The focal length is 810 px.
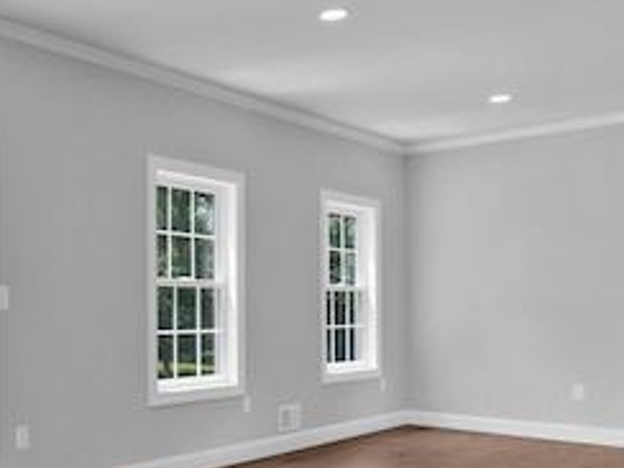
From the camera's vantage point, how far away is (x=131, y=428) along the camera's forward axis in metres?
4.95

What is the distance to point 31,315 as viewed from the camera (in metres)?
4.33

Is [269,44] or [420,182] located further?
[420,182]

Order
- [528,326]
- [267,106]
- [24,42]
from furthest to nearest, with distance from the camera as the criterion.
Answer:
[528,326], [267,106], [24,42]

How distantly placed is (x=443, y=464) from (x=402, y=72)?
2756 mm

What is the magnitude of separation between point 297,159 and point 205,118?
1.16 meters

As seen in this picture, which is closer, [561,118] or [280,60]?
[280,60]

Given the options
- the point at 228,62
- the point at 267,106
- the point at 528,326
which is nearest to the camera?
the point at 228,62

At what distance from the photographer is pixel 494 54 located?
5.53 meters

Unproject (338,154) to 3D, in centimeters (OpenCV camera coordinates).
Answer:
(18, -67, 732)

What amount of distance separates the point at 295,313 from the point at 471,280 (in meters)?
2.02

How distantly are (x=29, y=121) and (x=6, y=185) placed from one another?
416 millimetres

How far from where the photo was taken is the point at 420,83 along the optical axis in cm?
609

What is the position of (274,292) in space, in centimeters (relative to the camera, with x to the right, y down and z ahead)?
(-30, 46, 635)

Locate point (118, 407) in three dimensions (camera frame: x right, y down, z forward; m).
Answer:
(-1.18, 1.08, 4.85)

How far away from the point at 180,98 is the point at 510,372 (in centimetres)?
392

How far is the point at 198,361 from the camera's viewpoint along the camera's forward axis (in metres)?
5.72

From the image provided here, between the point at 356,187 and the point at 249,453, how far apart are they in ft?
8.82

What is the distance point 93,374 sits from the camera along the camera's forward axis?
15.4 ft

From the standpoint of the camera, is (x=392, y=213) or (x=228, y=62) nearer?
(x=228, y=62)

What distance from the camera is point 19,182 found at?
4327 millimetres

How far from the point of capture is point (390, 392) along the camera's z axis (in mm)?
7827

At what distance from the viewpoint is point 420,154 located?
8.27 m
